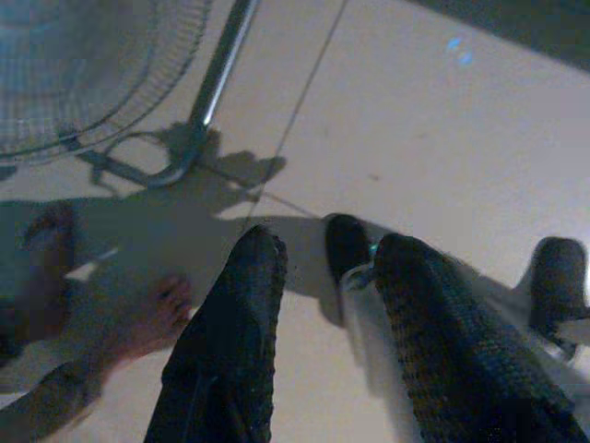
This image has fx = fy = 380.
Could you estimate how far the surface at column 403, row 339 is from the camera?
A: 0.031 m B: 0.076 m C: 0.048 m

B: 0.076 m

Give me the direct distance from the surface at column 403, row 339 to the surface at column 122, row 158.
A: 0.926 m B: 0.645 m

B: 0.645 m

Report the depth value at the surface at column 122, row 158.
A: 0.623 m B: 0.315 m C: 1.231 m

A: 0.623 m

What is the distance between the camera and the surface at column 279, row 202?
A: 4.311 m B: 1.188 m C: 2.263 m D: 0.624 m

D: 0.624 m

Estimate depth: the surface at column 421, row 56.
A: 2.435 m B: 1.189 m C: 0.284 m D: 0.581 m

D: 0.581 m

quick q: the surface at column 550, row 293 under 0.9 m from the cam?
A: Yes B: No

A: Yes

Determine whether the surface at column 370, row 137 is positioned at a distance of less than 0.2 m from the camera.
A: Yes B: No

B: No

